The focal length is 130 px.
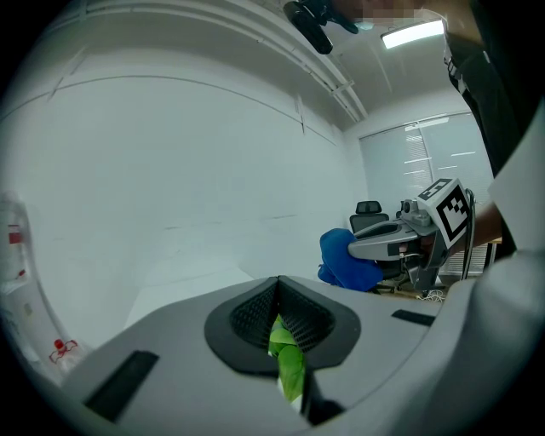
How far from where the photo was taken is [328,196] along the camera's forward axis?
1.503 metres

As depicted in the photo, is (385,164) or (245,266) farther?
(385,164)

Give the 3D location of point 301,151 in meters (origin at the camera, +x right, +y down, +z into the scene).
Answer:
(0.279, -0.703, 1.247)

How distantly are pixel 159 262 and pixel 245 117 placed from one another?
117.3cm

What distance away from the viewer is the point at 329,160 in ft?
5.224

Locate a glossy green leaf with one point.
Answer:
(288, 364)

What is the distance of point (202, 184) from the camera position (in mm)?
695

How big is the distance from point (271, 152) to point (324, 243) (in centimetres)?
100.2

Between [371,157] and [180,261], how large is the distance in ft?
9.002

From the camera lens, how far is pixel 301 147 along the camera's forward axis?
1249 mm

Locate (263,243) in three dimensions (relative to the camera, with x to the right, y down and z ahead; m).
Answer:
(-0.088, 0.195, 0.943)

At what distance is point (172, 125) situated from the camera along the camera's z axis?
1.827ft

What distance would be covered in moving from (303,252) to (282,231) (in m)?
0.347

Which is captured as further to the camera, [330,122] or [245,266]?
[330,122]

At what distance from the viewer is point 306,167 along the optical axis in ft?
4.207

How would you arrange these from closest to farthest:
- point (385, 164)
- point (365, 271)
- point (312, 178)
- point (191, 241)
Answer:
point (365, 271)
point (191, 241)
point (312, 178)
point (385, 164)

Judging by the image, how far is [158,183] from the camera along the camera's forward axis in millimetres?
544

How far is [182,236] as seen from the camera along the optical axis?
0.623 m
